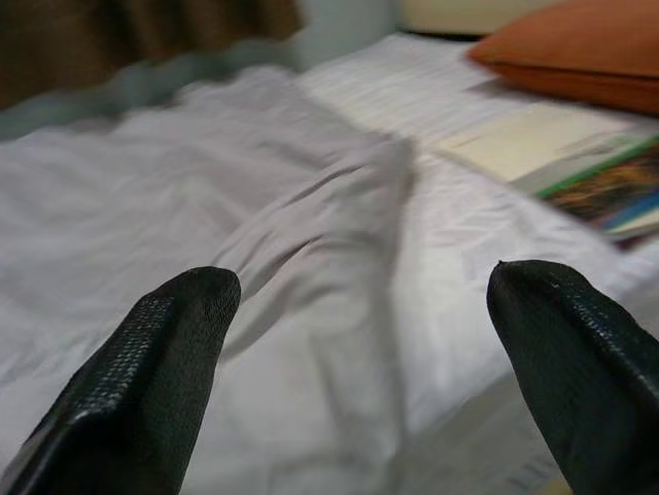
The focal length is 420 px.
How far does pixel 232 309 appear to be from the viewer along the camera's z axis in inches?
4.12

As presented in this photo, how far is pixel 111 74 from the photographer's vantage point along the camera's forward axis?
839 mm

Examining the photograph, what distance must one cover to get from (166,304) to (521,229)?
1.288 ft

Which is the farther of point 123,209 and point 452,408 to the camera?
point 123,209

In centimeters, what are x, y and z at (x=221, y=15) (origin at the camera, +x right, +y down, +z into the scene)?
(-23.8, -49.5, 88.3)

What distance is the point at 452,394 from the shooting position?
11.60 inches

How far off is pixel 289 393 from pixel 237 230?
0.709 ft

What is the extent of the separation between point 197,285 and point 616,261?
15.34 inches

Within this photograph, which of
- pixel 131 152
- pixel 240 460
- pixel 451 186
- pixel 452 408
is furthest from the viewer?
pixel 131 152

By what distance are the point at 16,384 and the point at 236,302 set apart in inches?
10.15

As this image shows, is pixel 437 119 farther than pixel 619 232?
Yes

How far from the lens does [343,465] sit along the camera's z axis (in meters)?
0.219

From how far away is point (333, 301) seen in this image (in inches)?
10.92

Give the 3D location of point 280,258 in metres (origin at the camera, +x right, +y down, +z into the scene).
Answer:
(-0.040, 0.009, 0.316)

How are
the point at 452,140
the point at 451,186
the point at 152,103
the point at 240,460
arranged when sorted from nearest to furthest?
1. the point at 240,460
2. the point at 451,186
3. the point at 452,140
4. the point at 152,103

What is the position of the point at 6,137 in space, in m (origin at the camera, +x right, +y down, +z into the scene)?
(-0.700, -0.233, 0.879)

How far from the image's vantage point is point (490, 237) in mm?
401

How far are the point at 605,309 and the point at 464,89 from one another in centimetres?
76.7

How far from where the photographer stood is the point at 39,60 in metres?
0.802

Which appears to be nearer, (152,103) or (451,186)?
(451,186)

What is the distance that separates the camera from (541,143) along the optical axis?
0.523m

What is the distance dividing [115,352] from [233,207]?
418mm

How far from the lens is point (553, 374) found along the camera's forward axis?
75 mm
